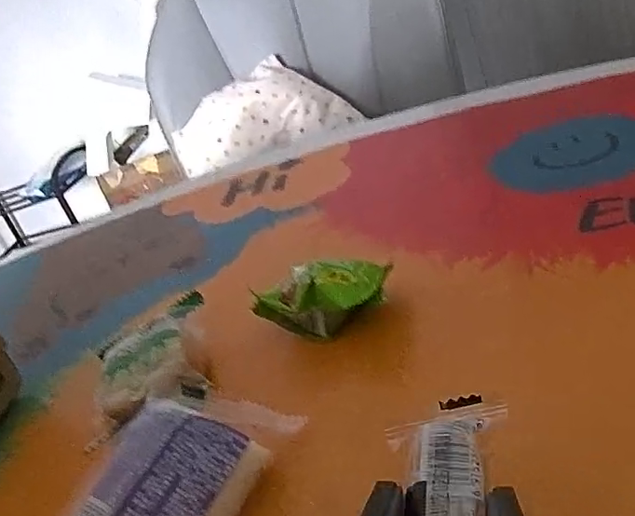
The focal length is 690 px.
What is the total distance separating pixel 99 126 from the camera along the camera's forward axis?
1878 millimetres

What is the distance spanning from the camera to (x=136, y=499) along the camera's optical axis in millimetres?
208

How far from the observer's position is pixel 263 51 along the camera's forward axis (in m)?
1.065

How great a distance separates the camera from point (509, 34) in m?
1.833

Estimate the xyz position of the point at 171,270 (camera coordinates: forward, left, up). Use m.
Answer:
(0.426, 0.091, -0.006)

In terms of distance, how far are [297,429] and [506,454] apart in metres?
0.084

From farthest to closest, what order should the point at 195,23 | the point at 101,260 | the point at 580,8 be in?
the point at 580,8, the point at 195,23, the point at 101,260

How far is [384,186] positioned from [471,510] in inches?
11.79

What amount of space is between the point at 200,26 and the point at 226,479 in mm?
958

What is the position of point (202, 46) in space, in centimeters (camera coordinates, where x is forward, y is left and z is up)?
(105.9, 18.9, 33.4)

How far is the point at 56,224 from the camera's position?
2.439 meters

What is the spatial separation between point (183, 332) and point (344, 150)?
22.3 cm

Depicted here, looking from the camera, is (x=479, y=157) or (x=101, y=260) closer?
(x=479, y=157)

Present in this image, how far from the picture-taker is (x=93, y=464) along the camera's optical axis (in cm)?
29.1

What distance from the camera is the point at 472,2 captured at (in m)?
1.807

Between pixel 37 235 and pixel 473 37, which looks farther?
pixel 37 235

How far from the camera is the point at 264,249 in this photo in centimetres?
40.0

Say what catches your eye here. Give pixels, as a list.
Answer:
- small clear-wrapped snack bar (446, 492)
